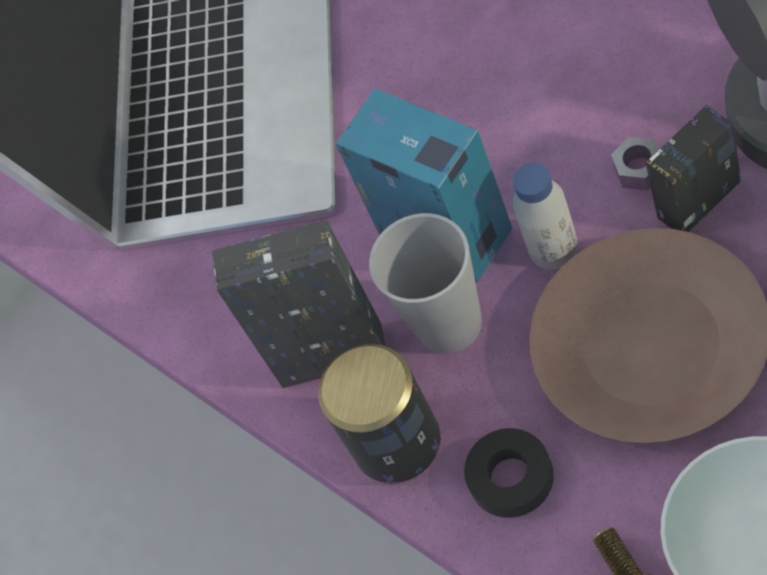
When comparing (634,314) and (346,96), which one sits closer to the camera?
(634,314)

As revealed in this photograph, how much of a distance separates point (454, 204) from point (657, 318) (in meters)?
0.192

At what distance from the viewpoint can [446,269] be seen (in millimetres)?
1469

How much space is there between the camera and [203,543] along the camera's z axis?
2459 millimetres

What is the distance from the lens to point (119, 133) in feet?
5.434

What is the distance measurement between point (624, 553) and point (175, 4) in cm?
71.5

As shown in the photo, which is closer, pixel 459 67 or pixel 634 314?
pixel 634 314

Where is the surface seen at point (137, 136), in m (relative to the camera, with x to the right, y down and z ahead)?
(-0.228, -0.140, 1.653)

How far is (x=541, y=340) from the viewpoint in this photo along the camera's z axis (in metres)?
1.441

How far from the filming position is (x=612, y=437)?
1.381m

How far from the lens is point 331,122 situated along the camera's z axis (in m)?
1.609

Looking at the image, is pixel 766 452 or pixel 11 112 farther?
pixel 11 112

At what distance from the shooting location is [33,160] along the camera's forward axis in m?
1.519

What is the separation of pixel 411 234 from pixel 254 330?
147 millimetres

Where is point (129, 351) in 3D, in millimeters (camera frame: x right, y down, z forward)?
(-376, 95, 2640)

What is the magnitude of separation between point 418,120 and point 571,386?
0.244 m

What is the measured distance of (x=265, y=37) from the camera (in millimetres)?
1673
